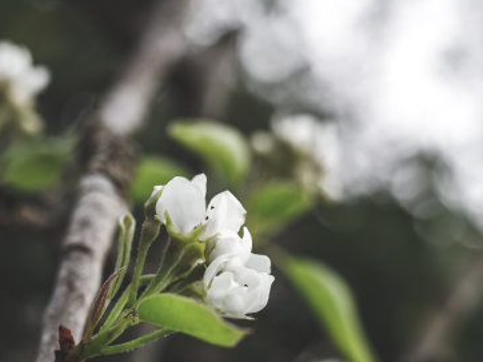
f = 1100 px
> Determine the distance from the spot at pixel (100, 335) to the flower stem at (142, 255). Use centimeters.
2.6
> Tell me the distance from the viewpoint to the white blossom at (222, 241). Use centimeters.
29.9
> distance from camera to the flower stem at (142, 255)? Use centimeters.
30.1
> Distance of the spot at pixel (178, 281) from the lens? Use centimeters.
30.5
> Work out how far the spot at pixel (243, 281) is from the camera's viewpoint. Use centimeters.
29.8
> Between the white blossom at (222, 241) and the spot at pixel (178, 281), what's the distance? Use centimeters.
1.7
